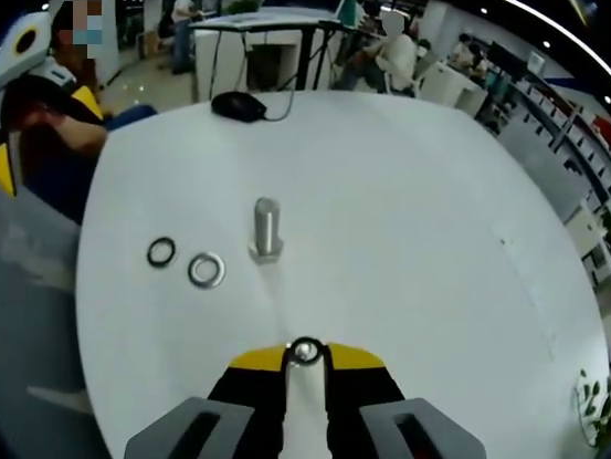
In the real scene, pixel (462,353) and pixel (438,125) are separated by fifty-seven centimetres, point to point.
The distance separating pixel (112,199) and pixel (414,115) is roughly sixty-seven centimetres.
The direct distance between pixel (338,169) and the small washer near (305,353) works out to twenty-five centimetres.
